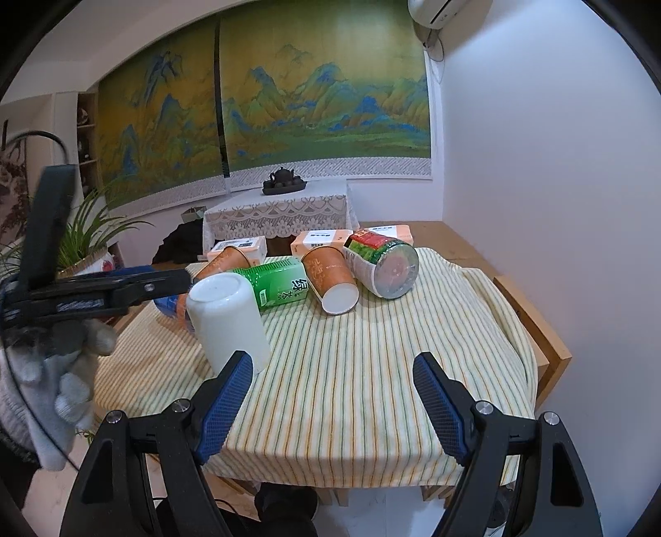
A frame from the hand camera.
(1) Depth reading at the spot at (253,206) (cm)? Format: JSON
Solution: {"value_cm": 110.4}
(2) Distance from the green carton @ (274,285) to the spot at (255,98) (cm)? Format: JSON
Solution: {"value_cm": 172.0}
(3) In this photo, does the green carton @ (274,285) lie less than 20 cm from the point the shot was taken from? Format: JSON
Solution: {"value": false}
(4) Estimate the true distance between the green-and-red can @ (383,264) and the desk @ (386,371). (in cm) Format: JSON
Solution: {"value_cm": 14.1}
